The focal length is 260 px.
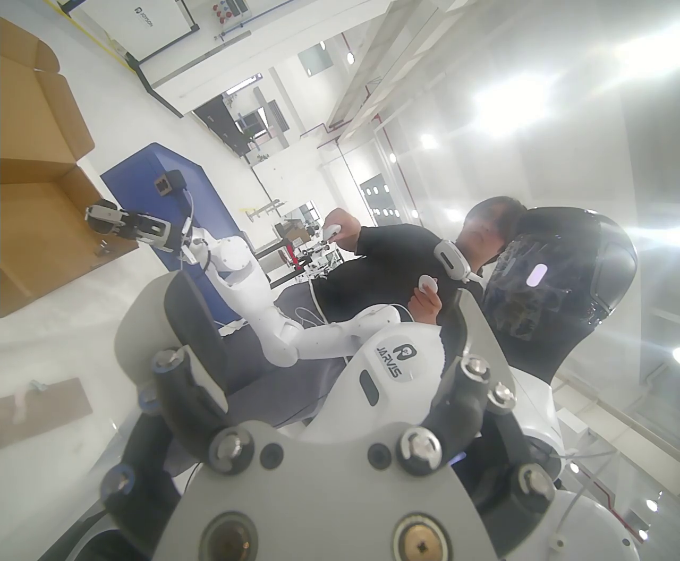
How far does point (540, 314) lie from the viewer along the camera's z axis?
0.361 metres

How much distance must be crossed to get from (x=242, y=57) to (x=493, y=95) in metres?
3.826

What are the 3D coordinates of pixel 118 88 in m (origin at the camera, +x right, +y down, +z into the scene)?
(-2.493, -2.267, 2.764)

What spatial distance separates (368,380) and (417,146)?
6.414 m

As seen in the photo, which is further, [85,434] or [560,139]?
[560,139]

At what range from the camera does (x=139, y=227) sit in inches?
16.92

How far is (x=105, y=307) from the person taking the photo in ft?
1.647

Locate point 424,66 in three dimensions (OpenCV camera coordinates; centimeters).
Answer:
(178.6, -403.7, 458.5)

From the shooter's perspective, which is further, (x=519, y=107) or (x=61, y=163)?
(x=519, y=107)

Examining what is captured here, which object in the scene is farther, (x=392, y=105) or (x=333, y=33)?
(x=392, y=105)

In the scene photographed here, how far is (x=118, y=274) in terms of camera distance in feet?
1.908

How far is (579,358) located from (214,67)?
745.4 cm

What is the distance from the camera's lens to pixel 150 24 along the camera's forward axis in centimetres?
285.3

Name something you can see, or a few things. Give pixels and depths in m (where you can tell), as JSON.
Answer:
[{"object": "blue cabinet", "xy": [154, 164], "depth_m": 0.778}, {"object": "open cardboard box", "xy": [37, 255]}, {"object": "flat brown cardboard sheet", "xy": [53, 406]}]

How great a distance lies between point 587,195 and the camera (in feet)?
10.717

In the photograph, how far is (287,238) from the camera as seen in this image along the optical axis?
3333 millimetres

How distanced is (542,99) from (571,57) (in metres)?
0.592

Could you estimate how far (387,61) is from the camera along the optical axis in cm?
503.1
